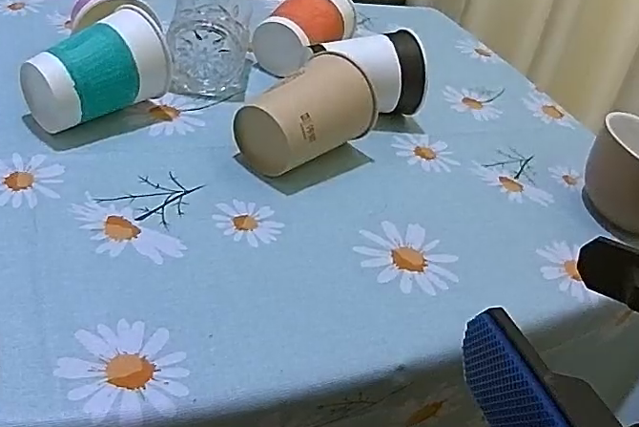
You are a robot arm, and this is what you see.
(1) The arm sets a ruler down so it separates the teal-banded cup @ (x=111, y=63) from the beige mug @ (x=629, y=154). Which side of the ruler is the teal-banded cup on in the image, right or left?
Solution: Left.
(2) Ranked by vertical place in the image, with rank 1 nearest the top edge, which of the teal-banded cup or the beige mug has the lower-numbered rank?
Solution: The teal-banded cup.
(3) After turning the image 90 degrees clockwise, is the beige mug below or above the teal-banded cup?
Solution: Below.
(4) In a coordinate system for this image where y increases upward, would the teal-banded cup get a lower y value than the beige mug?
Solution: No.
